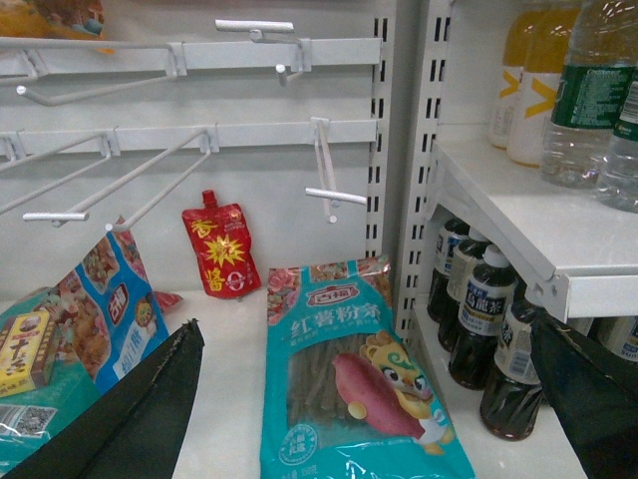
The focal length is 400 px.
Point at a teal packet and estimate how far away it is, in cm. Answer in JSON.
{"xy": [353, 409], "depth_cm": 41.3}
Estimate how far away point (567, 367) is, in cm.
8.7
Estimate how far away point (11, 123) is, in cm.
51.7
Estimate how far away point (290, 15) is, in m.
0.487
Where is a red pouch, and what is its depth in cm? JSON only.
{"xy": [217, 229], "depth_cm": 61.2}
